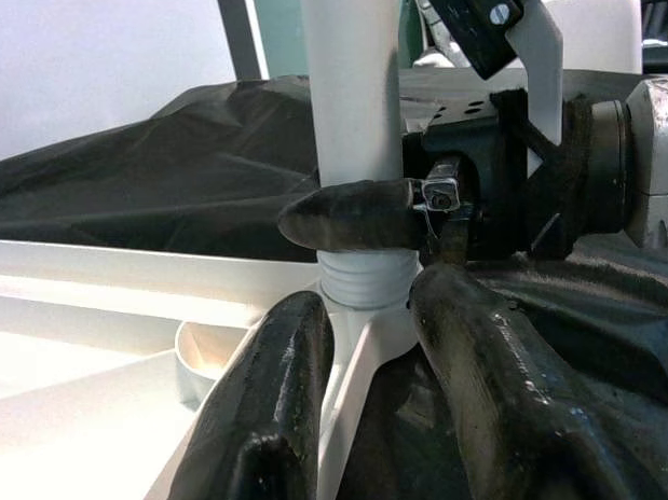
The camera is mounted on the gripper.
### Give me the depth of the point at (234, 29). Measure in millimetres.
812 millimetres.

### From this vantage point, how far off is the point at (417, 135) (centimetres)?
17.5 centimetres.

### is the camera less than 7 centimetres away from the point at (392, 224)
No.

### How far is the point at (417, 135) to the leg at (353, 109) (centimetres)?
3.0 centimetres.

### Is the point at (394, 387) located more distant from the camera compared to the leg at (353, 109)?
Yes.

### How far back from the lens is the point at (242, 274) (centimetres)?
23.1 centimetres.

